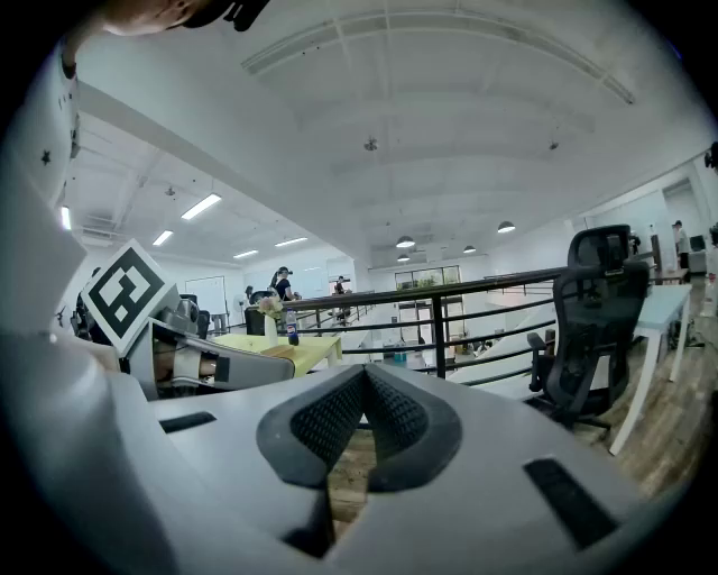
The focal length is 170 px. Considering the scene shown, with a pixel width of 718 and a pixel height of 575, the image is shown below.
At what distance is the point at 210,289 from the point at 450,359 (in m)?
7.56

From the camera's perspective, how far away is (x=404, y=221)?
17.309 ft

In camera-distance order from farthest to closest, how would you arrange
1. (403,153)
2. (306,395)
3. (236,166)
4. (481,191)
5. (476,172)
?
(481,191), (476,172), (403,153), (236,166), (306,395)

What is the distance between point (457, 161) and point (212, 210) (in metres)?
5.54

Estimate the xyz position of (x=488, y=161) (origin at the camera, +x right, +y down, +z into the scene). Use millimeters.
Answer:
(2759, -2685, 2709)

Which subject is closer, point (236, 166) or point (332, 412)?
point (332, 412)

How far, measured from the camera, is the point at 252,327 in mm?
1528

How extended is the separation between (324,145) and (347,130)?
0.45 meters

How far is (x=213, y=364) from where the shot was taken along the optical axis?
95mm

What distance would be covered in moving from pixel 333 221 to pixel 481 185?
12.981 feet

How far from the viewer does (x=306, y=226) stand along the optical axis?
2579 millimetres

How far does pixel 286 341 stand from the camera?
1030 mm

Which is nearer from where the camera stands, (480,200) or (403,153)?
(403,153)

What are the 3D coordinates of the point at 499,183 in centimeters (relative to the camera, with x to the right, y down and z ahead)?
(360.0, -262.6, 333.1)

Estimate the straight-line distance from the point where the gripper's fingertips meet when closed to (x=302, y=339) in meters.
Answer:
1.10

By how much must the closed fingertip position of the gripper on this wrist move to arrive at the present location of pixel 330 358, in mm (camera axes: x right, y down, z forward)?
(-207, 445, 945)

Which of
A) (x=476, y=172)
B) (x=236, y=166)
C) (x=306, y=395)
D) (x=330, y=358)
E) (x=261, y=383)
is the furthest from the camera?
(x=476, y=172)

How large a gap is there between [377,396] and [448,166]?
434.5 cm

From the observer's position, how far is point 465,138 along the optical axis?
2.26 meters

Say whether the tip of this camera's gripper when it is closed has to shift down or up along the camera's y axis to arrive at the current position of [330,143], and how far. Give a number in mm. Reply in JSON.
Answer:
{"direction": "up", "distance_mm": 2324}

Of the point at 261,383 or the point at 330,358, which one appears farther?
the point at 330,358

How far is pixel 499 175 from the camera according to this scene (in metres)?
3.07

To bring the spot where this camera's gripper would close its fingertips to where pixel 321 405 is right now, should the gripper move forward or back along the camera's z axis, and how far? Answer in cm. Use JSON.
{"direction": "back", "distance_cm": 4.4}

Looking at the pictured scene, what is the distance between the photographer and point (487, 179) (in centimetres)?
325.7

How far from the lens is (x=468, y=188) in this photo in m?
3.69

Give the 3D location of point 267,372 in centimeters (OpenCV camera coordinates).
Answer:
(-7.9, 7.4, 12.0)

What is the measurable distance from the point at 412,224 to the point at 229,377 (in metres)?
6.01
